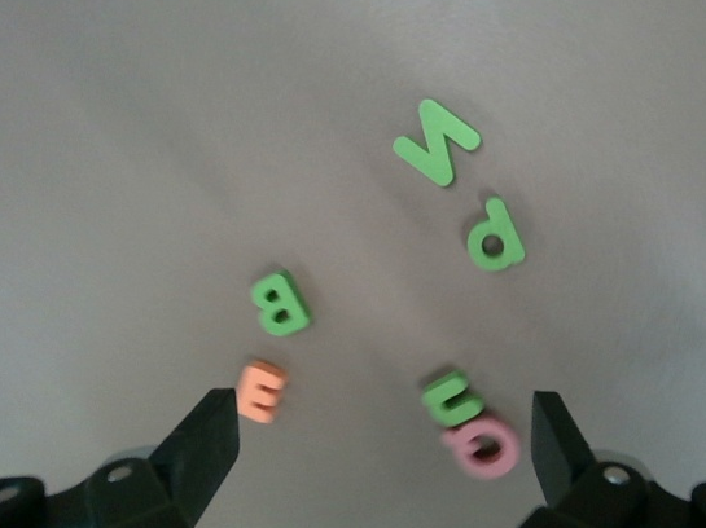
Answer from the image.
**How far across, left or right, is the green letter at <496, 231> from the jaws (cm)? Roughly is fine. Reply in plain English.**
Estimate: 5 cm to the right.

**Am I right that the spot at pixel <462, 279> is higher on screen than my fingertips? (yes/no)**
Yes.

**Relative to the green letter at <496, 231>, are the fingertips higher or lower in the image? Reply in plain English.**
The fingertips are lower in the image.

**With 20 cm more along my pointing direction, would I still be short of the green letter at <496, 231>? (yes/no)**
No.

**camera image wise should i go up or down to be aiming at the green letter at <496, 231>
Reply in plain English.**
I'd say up.

